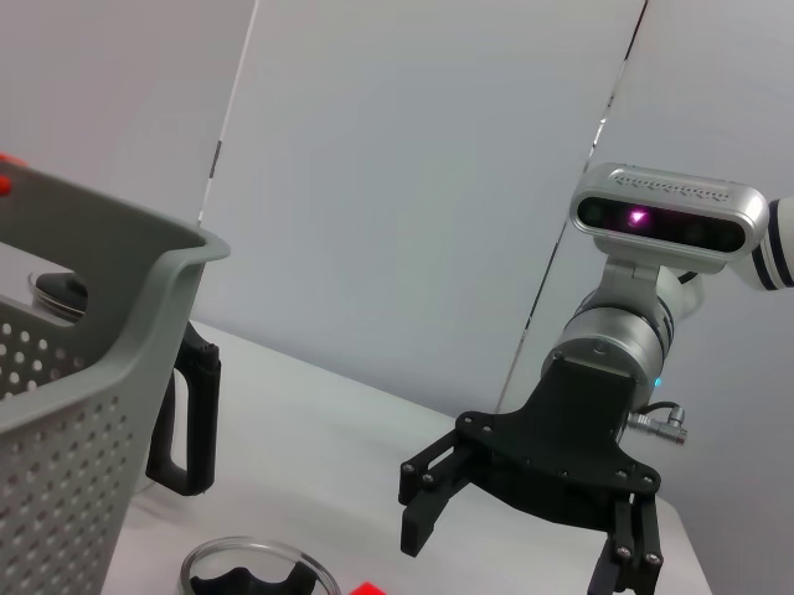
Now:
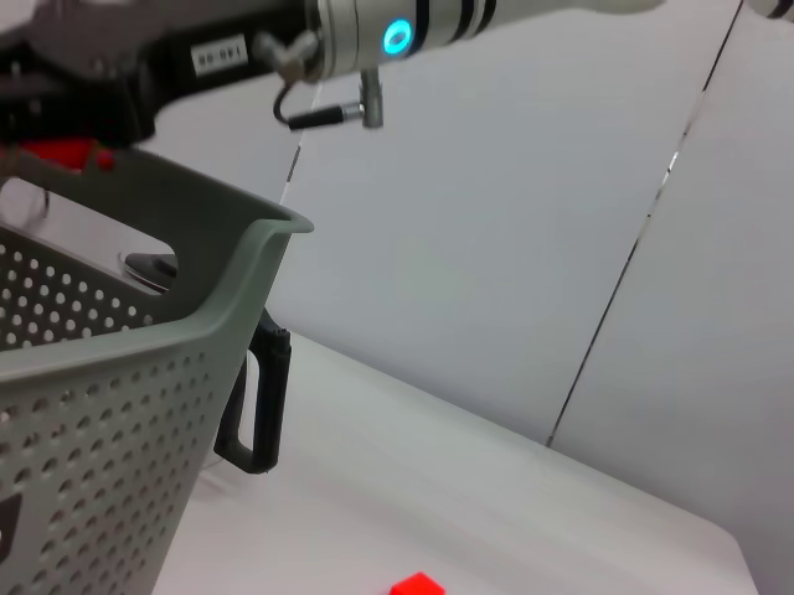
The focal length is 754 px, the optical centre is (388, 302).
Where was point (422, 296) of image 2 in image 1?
[356, 289]
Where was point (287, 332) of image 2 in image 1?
[215, 347]
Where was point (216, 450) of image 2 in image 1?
[148, 474]
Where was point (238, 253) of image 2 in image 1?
[148, 290]
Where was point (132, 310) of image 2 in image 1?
[43, 343]
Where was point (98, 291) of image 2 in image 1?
[5, 325]
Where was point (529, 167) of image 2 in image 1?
[455, 154]
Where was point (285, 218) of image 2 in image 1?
[200, 244]
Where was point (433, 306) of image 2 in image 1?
[368, 299]
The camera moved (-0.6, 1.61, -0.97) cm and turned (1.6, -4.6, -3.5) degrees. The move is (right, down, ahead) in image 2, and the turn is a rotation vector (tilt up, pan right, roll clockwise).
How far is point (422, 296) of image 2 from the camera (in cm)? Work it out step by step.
Same point in image 1: (356, 289)
Lens distortion: small
Corrected for the turn = (356, 289) rotated by (-1.6, 4.6, 3.5) degrees = (417, 310)
Disparity in y = 310 - 296 = 14 px
Pixels from centre = 310 - 302 = 8 px
Depth = (focal length * move down - pixels from centre * move ahead) / disparity = (754 * 1.61 - 8 * (-0.97)) / 14 = (1213.94 - (-7.76)) / 14 = 1221.7 / 14 = 87.3 cm
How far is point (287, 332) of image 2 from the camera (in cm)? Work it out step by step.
Same point in image 1: (215, 347)
Lens distortion: small
Corrected for the turn = (215, 347) rotated by (-1.6, 4.6, 3.5) degrees = (274, 359)
Disparity in y = 359 - 332 = 27 px
Pixels from centre = 359 - 302 = 57 px
Depth = (focal length * move down - pixels from centre * move ahead) / disparity = (754 * 1.61 - 57 * (-0.97)) / 27 = (1213.94 - (-55.29)) / 27 = 1269.23 / 27 = 47.0 cm
